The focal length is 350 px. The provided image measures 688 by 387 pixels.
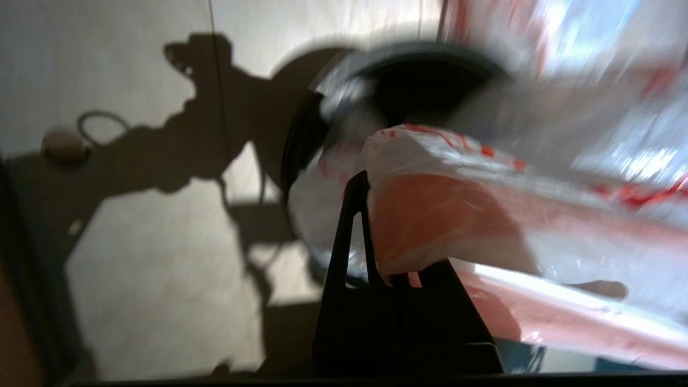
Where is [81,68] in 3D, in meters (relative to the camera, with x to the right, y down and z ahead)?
(-0.360, -0.180, 0.475)

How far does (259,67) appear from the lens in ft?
1.70

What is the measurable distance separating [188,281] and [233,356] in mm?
174

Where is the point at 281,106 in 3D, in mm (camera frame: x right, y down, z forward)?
(-95, -144, 540)

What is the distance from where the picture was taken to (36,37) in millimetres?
452

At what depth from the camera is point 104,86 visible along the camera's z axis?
0.49 metres

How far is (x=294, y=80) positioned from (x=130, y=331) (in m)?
0.51

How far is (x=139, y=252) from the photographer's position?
1.844ft

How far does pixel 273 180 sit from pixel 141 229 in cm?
22.2

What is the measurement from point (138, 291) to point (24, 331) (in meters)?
0.16

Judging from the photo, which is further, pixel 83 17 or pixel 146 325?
pixel 146 325

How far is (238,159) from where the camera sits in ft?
1.81

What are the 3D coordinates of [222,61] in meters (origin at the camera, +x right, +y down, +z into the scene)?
(-0.175, -0.201, 0.505)

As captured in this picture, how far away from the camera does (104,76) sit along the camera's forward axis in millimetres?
483

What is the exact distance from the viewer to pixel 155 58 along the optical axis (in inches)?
19.17

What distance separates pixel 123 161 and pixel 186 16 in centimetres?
23.0

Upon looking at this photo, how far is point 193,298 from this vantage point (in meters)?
0.60

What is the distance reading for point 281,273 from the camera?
614 millimetres

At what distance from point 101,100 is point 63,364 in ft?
1.47
